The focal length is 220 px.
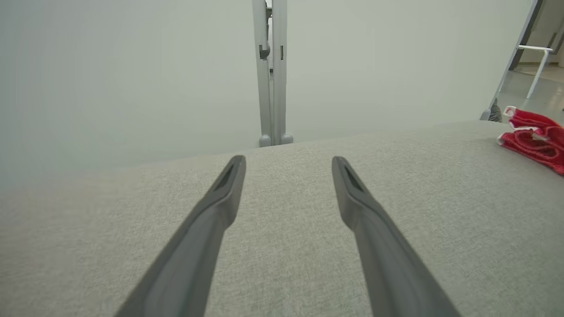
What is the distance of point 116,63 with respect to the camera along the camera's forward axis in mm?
502

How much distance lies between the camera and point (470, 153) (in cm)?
33.9

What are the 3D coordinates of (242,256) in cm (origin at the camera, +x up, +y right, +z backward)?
(-9.3, -3.4, -18.8)

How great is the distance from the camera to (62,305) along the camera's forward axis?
152 millimetres

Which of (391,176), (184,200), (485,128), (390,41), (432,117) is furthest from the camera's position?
(432,117)

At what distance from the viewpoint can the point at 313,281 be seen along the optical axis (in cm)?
16.8

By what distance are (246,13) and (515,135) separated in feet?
1.967

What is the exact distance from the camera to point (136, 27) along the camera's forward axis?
1.573 ft

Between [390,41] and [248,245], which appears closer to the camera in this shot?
[248,245]

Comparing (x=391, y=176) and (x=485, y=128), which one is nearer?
(x=391, y=176)

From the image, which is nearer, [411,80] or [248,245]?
[248,245]

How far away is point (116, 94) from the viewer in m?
0.533

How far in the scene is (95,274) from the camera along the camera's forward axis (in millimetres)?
174

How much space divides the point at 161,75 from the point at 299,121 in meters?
0.405

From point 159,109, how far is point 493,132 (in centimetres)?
78.3

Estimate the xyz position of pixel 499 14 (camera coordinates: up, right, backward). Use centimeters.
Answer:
(45.7, 73.4, -67.2)

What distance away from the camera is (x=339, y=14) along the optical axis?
560mm

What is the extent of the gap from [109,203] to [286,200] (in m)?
0.214

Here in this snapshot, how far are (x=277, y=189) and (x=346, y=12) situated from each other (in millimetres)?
539

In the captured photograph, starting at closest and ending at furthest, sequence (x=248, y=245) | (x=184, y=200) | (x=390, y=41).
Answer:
(x=248, y=245) < (x=184, y=200) < (x=390, y=41)

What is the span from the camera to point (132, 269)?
17.8 centimetres

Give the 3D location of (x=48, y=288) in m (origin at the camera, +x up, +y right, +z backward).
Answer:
(-0.115, -0.193, -0.163)

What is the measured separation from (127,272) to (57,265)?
0.072 m
